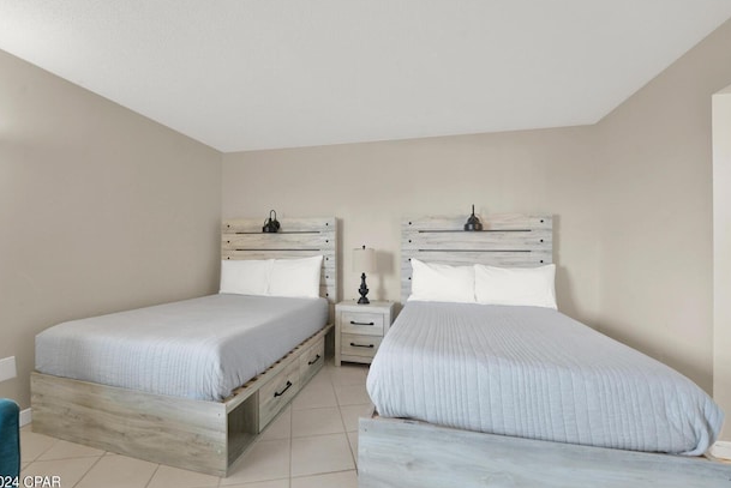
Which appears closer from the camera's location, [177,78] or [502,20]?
[502,20]

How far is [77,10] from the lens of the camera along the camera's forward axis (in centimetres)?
145

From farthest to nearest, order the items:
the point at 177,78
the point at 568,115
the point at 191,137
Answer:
1. the point at 191,137
2. the point at 568,115
3. the point at 177,78

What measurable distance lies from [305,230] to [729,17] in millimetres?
3186

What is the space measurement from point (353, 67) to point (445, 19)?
628mm

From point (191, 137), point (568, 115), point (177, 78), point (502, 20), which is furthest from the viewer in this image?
point (191, 137)

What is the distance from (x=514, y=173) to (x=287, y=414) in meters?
2.87

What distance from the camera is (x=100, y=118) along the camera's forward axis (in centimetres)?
231

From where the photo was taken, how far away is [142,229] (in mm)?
2642

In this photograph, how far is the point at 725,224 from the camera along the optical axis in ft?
5.40

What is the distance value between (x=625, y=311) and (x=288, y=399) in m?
2.69

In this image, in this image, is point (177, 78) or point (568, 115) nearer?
point (177, 78)

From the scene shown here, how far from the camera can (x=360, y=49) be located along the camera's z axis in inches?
69.8

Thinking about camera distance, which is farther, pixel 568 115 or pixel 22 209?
pixel 568 115

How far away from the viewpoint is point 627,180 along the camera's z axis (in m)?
2.42

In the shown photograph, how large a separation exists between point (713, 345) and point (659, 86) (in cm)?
165

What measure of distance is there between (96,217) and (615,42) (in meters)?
3.60

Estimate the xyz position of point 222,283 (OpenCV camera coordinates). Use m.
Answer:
(-1.54, 0.43, 3.21)

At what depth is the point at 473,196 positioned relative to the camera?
3.06 m

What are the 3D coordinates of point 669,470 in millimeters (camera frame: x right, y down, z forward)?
(1080, 810, 1087)

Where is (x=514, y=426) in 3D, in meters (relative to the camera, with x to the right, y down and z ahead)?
(0.59, 0.73, 1.20)

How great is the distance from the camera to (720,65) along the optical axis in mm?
1642

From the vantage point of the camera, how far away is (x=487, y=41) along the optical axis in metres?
1.71
